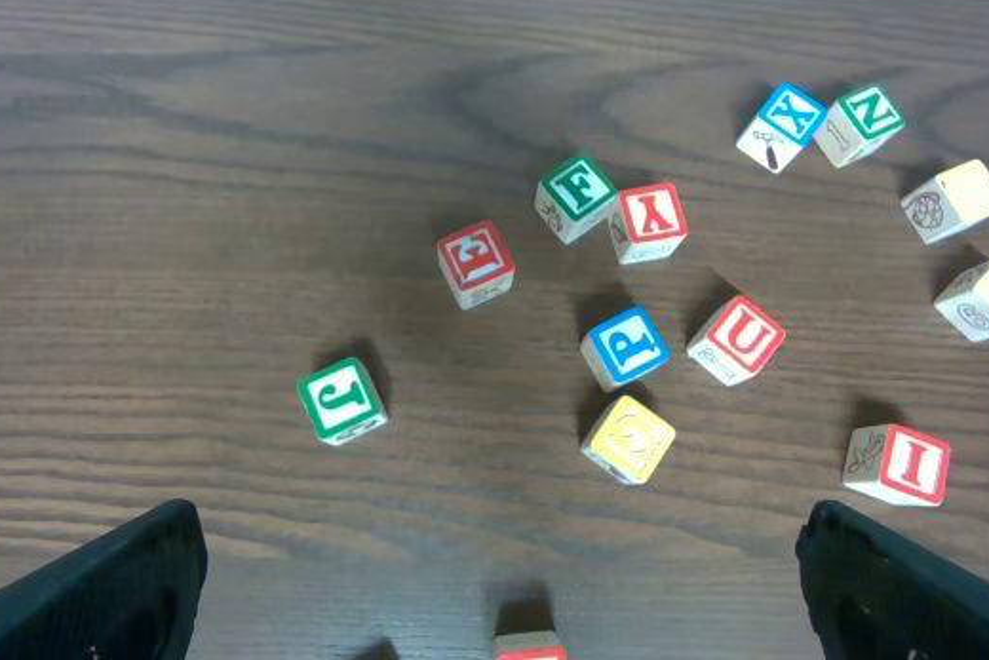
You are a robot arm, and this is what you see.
In the real scene, the yellow-faced wooden cube at <626, 444> and the green cube at <343, 404> are separated by 13 cm, point to point.
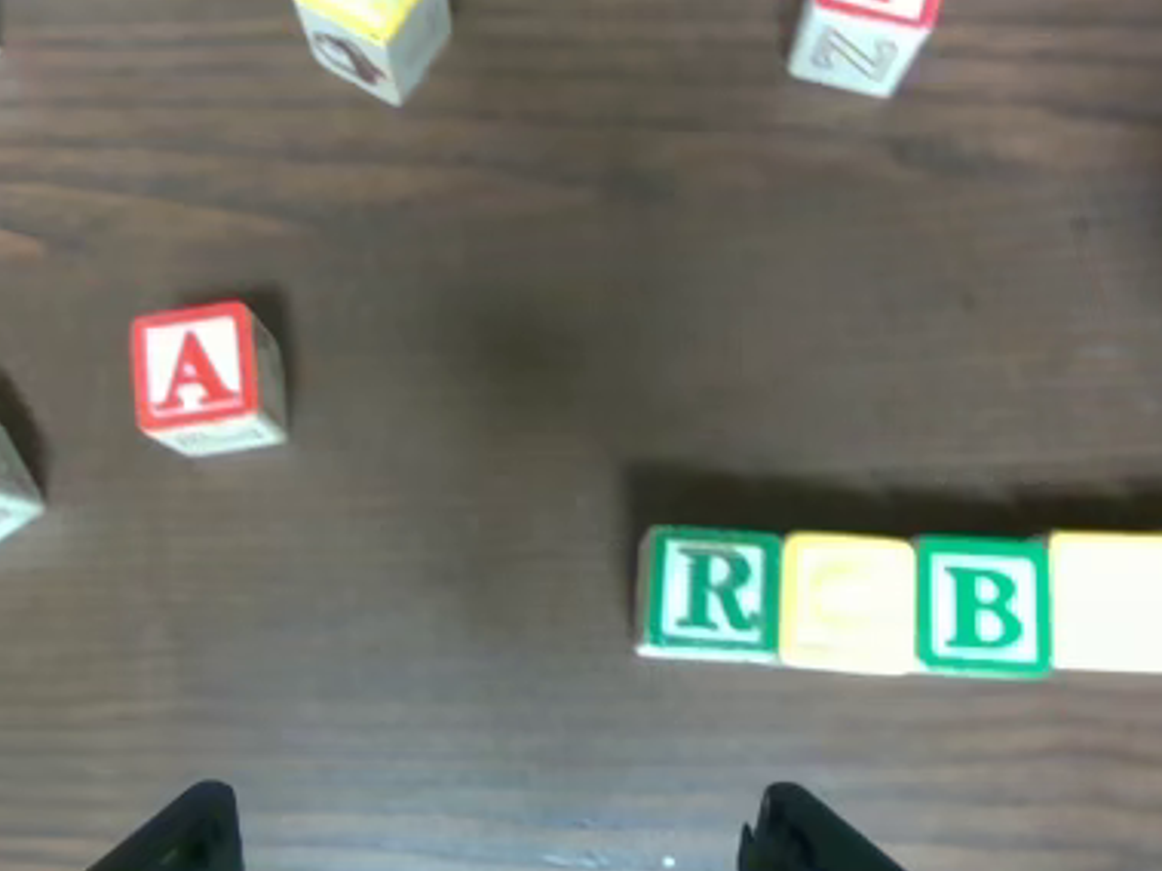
In the real scene, the green cube at <985, 575> and the yellow cube at <850, 575> are separated by 3 cm, point to point.
